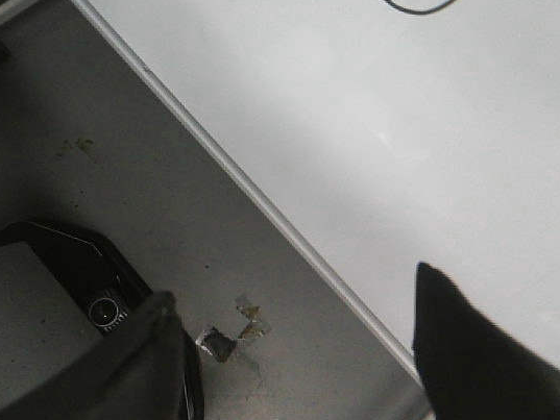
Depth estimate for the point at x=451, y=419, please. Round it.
10 cm
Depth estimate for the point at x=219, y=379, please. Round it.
108 cm
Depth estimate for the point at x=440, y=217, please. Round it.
37 cm
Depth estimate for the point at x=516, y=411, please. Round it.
7 cm
